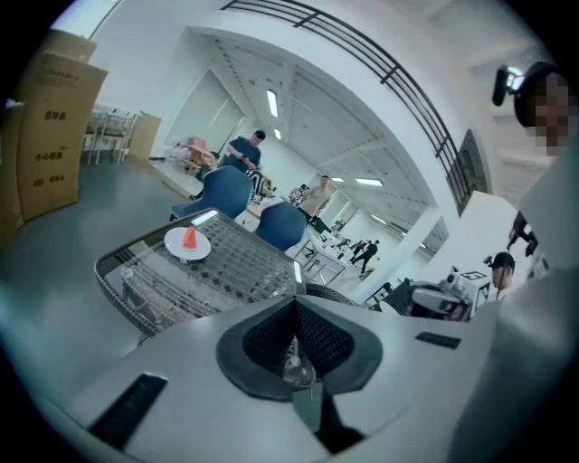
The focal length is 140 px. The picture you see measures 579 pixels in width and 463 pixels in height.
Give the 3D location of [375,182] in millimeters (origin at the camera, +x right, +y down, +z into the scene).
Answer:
(2125, -1207, 3019)

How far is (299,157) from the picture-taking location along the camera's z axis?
5.658m

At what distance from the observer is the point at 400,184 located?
2.690m

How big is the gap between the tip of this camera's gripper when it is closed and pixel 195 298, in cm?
34.7

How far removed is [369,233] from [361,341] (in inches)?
218.24

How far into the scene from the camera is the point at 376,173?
3.156 m

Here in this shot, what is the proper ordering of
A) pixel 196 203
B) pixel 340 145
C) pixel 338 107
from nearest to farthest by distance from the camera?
pixel 196 203 → pixel 338 107 → pixel 340 145

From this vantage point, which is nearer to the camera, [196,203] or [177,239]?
[177,239]

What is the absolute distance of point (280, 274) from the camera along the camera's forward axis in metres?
0.635

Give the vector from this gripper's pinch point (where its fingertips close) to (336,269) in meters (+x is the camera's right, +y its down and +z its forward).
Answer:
(0.759, 0.615, 2.123)

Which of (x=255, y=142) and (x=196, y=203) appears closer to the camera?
(x=196, y=203)

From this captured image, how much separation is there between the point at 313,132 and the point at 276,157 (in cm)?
242.9

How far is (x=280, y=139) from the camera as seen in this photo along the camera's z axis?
535.5 cm

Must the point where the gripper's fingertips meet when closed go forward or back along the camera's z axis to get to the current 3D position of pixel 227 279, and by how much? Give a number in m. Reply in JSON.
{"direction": "forward", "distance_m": 0.314}

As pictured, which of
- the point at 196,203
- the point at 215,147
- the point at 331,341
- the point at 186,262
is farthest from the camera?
the point at 215,147

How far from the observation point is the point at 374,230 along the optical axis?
184.98 inches

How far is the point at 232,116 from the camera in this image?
13.793 ft

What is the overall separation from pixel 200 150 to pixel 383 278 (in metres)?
5.347

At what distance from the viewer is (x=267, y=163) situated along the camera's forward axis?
222.15 inches

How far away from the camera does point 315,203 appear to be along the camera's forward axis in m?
3.136

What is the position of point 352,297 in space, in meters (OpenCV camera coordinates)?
(1.257, 1.382, 2.518)

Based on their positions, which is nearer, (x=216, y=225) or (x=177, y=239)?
(x=177, y=239)

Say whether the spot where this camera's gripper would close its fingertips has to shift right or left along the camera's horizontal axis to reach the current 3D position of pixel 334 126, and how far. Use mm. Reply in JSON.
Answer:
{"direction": "right", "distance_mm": 970}

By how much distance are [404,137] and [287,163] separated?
4.974 metres

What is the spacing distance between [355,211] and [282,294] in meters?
5.329

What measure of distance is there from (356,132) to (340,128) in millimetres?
447

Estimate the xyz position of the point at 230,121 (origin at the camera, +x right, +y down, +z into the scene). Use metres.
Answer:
(-2.417, -4.314, 4.319)
